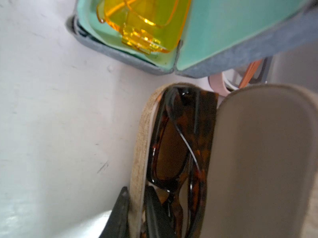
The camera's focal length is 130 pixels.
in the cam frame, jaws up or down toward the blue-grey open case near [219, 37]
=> up
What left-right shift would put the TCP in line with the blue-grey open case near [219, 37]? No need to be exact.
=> 3 cm right
